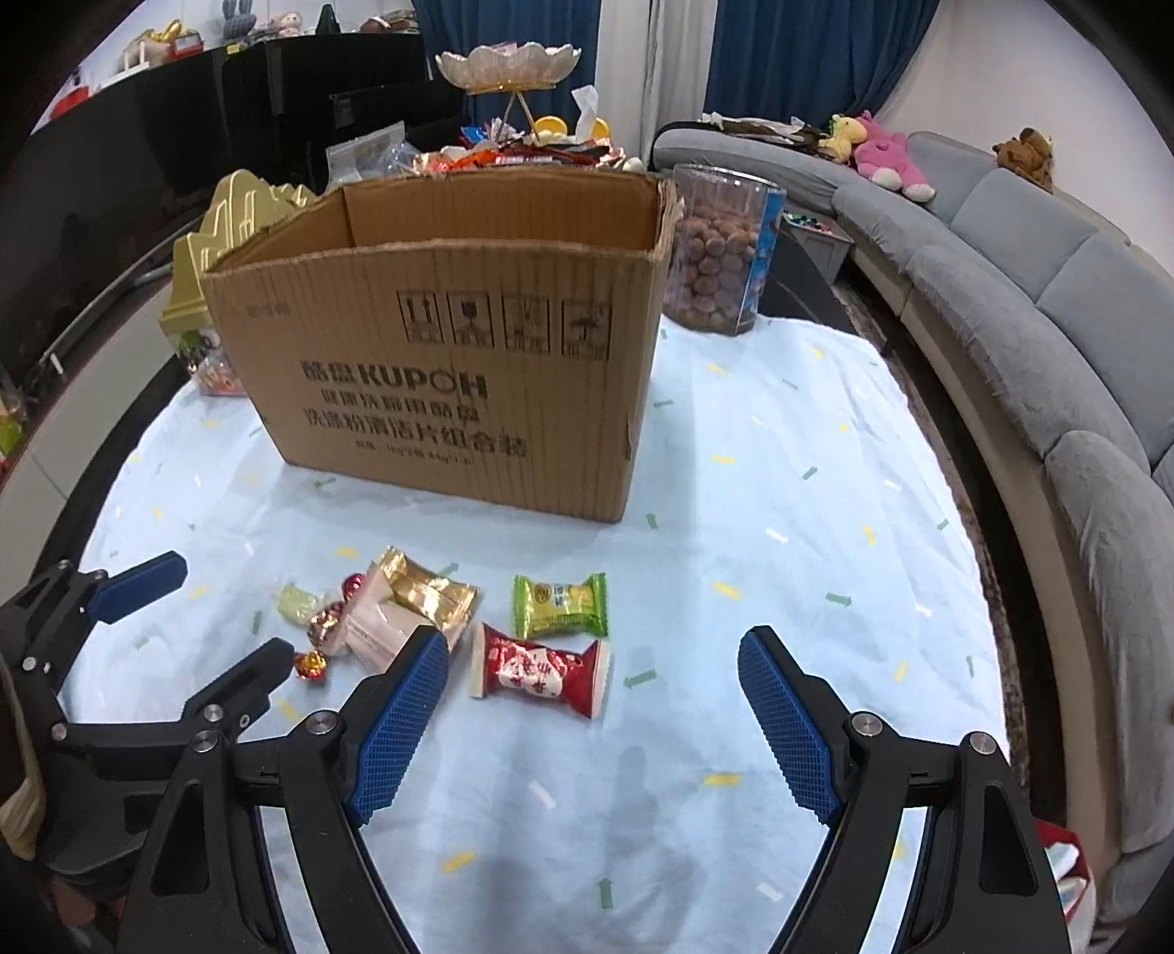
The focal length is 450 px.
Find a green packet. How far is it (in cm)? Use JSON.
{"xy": [544, 607], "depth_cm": 20.6}
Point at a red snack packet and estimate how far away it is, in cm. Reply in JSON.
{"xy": [569, 677], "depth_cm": 18.1}
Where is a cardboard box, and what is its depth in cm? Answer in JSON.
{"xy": [458, 332], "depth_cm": 15.8}
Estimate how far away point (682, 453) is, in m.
0.281
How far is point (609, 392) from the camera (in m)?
0.170
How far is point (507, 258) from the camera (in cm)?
13.0
